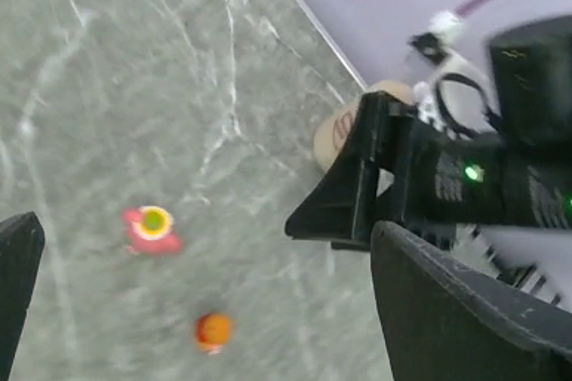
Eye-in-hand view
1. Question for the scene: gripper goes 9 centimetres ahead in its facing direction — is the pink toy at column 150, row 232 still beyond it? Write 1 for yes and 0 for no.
1
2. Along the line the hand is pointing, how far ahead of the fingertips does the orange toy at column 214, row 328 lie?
Close to 12.8 centimetres.
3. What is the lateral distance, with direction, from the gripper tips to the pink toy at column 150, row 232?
For the pink toy at column 150, row 232: 6.2 centimetres to the left.
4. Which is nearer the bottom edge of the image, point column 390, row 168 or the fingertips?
The fingertips are closer to the bottom edge than point column 390, row 168.
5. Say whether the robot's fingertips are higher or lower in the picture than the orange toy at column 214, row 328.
In the picture, the robot's fingertips appear higher than the orange toy at column 214, row 328.
